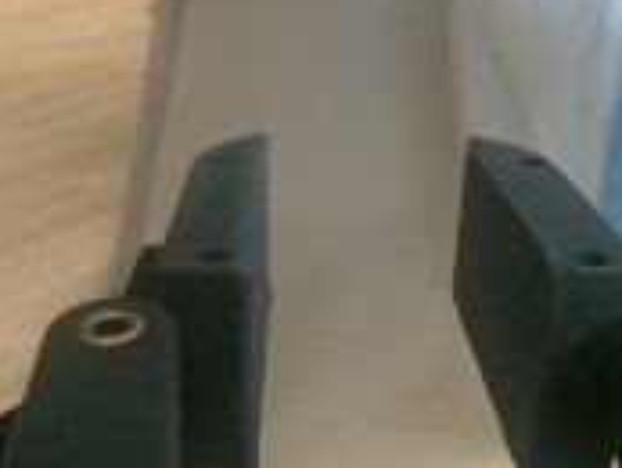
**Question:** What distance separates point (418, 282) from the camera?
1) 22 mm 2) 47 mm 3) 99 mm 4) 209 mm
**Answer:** 4) 209 mm

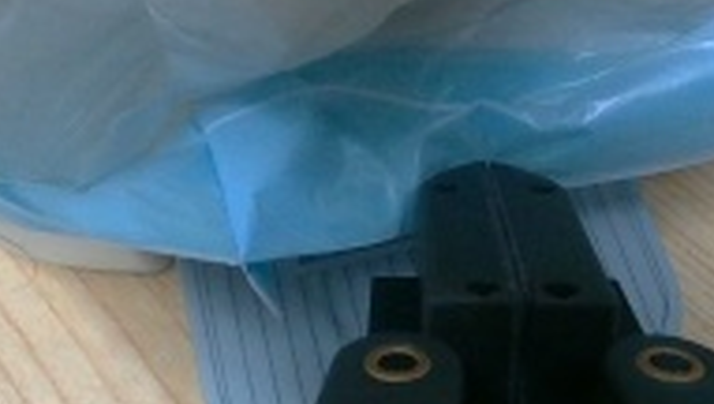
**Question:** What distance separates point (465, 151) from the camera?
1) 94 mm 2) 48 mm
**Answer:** 1) 94 mm

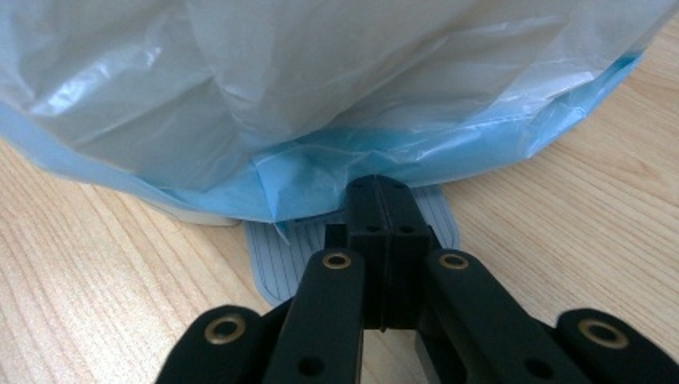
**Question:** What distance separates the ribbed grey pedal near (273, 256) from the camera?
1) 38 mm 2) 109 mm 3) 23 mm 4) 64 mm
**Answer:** 2) 109 mm

